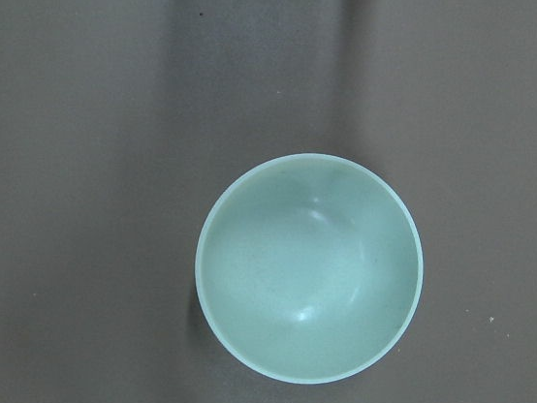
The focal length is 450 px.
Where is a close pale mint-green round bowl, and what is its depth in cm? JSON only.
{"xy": [309, 262], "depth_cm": 31.6}
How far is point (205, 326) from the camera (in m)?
0.314
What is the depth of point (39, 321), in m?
0.306
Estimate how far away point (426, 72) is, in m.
0.328
